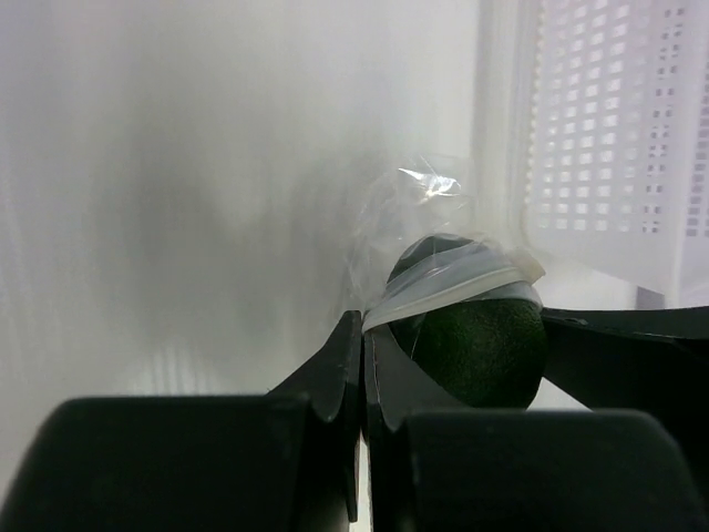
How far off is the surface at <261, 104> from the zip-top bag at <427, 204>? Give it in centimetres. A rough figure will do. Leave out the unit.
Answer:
11
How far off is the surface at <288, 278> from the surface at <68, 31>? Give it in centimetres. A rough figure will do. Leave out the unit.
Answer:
11
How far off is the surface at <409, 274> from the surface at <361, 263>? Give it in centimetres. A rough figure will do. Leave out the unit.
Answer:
5
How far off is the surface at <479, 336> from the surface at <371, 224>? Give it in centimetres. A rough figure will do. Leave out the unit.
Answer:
9
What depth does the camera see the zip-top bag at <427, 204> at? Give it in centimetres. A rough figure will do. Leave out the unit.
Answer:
24
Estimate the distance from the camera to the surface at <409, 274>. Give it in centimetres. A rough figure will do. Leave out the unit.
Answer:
15
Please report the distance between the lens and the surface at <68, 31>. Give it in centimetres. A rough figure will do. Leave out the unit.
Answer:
12
